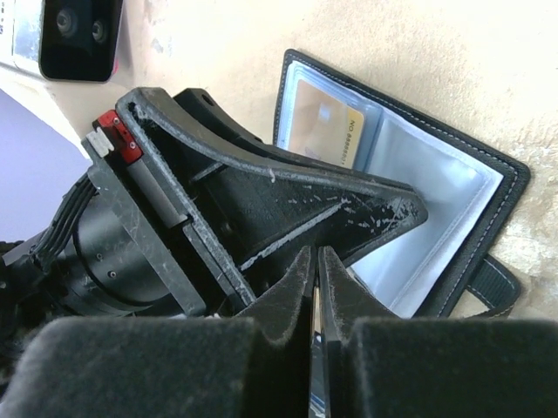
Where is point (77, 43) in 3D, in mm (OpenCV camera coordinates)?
(-80, -66, 162)

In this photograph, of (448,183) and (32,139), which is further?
(32,139)

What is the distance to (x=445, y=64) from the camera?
5.90 inches

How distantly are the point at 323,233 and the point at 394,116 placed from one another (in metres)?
0.064

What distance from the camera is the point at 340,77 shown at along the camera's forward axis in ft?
0.650

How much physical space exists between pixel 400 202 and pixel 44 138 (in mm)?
702

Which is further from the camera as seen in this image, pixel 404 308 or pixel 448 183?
pixel 404 308

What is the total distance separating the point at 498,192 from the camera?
0.137 meters

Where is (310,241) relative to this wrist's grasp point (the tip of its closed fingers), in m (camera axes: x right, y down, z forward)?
(-0.002, -0.004, 0.008)

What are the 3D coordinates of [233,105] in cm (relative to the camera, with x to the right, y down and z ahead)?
(-3.7, -8.5, 31.9)

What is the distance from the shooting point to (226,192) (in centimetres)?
15.6

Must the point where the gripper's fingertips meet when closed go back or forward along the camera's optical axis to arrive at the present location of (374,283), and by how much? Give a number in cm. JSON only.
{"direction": "forward", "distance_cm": 5.7}

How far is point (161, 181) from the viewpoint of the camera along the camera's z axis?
0.149 metres

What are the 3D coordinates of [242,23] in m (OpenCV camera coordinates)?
(-0.025, -0.133, 0.276)

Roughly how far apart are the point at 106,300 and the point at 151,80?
0.379 meters

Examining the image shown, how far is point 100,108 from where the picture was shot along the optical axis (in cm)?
16.7

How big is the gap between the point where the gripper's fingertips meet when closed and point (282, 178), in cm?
3.2

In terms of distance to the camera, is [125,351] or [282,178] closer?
[125,351]

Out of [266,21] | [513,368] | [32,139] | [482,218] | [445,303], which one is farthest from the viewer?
[32,139]

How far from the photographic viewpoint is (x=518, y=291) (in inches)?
5.53

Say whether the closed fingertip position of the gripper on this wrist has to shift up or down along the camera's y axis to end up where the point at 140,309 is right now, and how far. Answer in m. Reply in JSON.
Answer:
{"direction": "down", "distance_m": 0.029}

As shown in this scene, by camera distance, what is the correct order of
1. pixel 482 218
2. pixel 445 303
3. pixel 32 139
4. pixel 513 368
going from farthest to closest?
1. pixel 32 139
2. pixel 445 303
3. pixel 482 218
4. pixel 513 368

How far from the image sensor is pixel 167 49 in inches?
16.34

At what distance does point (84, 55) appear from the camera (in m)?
0.166

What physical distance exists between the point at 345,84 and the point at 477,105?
0.072 metres

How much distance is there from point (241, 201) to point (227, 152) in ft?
0.074

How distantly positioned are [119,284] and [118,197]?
44mm
